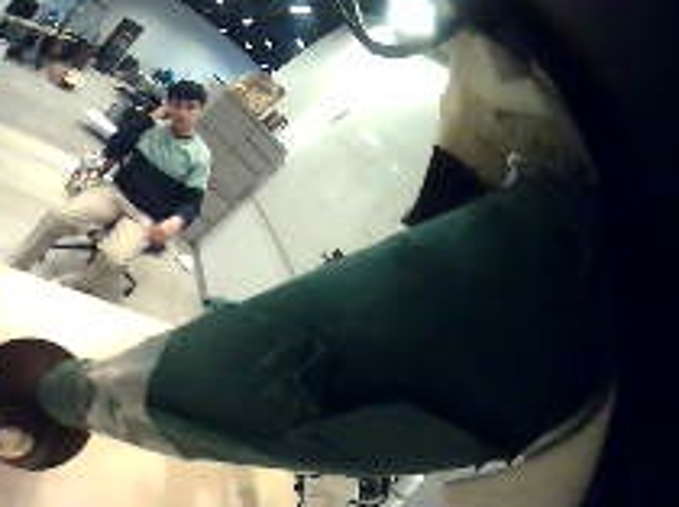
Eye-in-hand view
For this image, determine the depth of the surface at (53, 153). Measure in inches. 41.1 inches.
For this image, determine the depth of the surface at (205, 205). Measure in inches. 83.1 inches.
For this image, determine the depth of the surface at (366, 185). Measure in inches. 70.7 inches.
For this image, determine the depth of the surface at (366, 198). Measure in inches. 68.6 inches.
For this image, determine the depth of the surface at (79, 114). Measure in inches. 69.3 inches.
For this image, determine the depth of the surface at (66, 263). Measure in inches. 29.7 inches.
